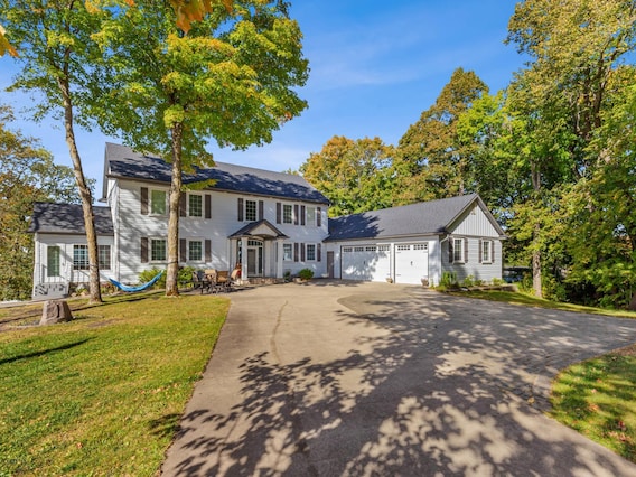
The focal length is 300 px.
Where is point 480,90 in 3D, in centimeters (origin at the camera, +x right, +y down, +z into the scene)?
(1586, -1441, 2933)

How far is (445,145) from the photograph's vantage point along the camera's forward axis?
92.8 ft

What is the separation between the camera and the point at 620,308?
1636 cm

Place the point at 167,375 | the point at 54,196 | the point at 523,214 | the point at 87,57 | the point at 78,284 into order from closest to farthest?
the point at 167,375 < the point at 87,57 < the point at 78,284 < the point at 523,214 < the point at 54,196

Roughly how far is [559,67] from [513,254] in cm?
1415

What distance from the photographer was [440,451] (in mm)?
3172

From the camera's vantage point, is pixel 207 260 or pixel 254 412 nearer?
pixel 254 412

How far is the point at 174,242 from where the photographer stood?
13.8 metres

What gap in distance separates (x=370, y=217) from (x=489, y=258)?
9246mm

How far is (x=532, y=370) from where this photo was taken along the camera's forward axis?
542 cm

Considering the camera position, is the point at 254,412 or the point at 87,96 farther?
the point at 87,96

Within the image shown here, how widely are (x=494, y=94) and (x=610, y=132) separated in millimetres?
12364

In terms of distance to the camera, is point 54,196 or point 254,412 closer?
point 254,412

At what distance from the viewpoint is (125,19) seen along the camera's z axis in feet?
35.8

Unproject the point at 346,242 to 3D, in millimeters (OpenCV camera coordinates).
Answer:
(2254, 313, 23669)

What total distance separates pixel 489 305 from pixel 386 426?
10.9 meters

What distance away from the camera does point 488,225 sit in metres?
21.1

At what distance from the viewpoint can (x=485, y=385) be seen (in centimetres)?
473

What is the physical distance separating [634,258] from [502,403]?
16.5 meters

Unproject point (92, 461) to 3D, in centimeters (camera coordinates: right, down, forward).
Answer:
(-216, 214, 292)

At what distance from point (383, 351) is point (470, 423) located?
271cm

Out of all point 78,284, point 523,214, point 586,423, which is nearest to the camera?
point 586,423

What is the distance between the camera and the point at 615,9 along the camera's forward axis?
45.6 ft
